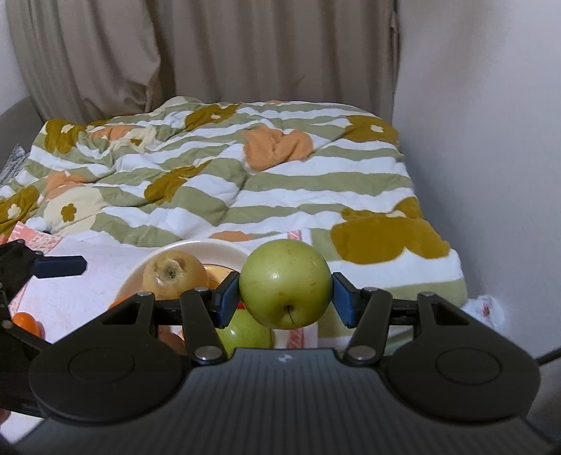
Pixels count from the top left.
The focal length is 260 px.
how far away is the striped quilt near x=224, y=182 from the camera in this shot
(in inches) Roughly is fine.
Approximately 27 inches.

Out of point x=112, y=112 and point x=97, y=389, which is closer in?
Point x=97, y=389.

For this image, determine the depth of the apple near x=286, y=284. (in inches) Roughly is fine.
Approximately 5 inches.

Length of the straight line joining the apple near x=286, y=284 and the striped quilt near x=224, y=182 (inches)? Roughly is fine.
Approximately 24 inches.

